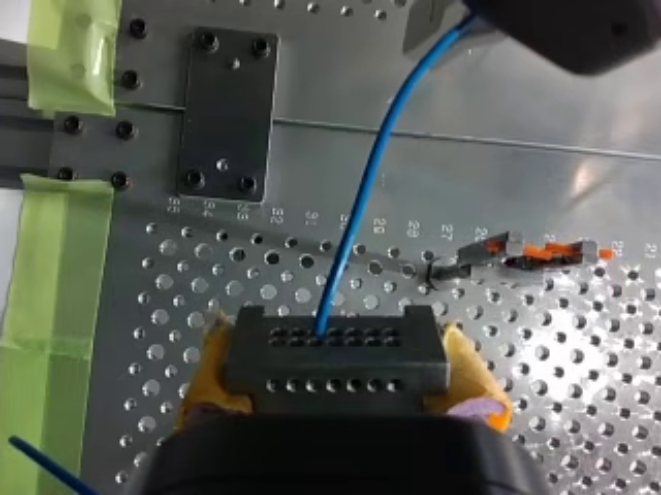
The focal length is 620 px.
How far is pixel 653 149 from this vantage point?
37.5 cm

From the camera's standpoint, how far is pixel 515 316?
0.36 m

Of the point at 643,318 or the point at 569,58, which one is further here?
the point at 643,318

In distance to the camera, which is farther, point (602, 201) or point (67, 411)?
point (602, 201)

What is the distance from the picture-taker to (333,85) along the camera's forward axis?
0.37m

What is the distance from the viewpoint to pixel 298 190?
0.36 meters

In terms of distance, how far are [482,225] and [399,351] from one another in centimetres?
26.3

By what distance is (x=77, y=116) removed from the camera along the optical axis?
361 millimetres

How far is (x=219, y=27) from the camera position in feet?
1.21

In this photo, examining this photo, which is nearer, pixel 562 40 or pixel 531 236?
pixel 562 40

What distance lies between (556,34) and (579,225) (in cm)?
23.6

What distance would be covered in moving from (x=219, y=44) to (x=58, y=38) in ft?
0.30

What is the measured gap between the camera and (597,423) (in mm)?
358

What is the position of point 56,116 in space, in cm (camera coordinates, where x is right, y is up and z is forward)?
(-15.8, 7.6, 36.1)

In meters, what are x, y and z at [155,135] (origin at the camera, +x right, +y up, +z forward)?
(-0.101, 0.065, 0.362)

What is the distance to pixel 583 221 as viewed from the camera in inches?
14.56

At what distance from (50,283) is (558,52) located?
0.974 ft
